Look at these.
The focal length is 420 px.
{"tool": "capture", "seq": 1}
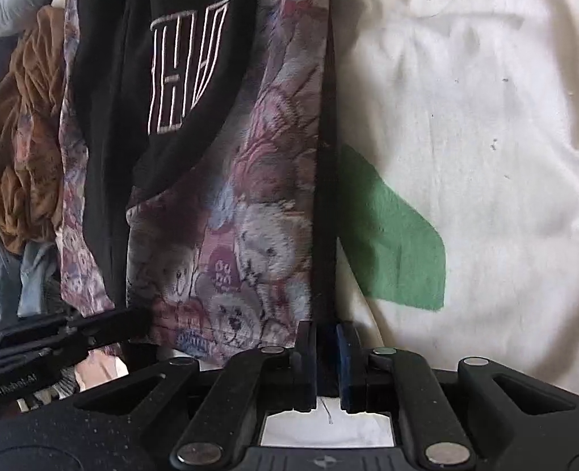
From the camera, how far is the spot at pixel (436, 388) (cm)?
7.6cm
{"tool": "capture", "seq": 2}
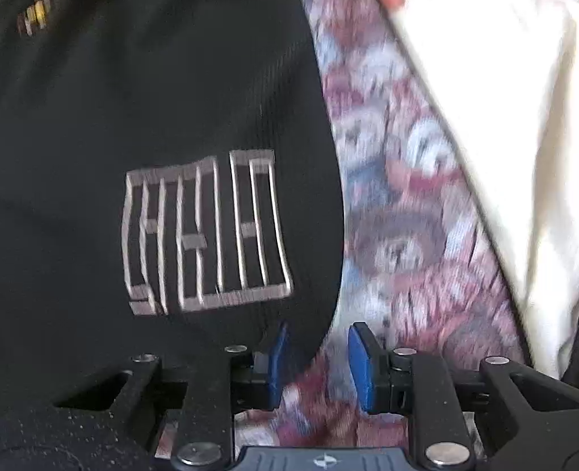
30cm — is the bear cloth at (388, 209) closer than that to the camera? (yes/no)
Yes
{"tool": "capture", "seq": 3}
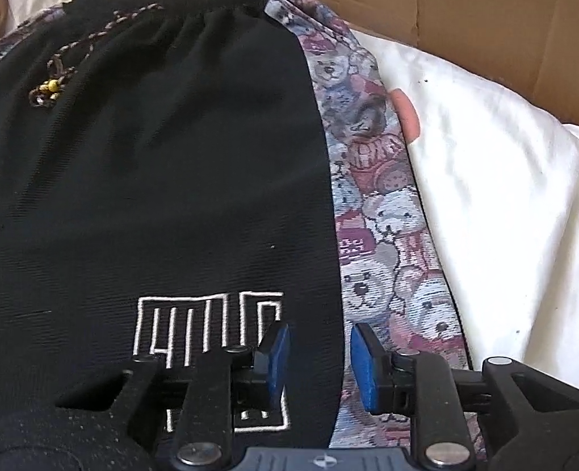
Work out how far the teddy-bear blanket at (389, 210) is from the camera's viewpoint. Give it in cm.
23.3cm
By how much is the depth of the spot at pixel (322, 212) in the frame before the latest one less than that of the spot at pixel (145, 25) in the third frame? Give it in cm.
15.1cm
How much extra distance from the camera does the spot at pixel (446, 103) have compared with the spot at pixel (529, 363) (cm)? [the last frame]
9.1cm
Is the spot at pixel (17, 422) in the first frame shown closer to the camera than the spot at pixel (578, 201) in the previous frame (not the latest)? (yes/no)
Yes
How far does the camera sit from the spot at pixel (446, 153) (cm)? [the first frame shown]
15.5cm
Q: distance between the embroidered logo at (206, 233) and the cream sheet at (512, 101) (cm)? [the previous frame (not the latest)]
16.5cm
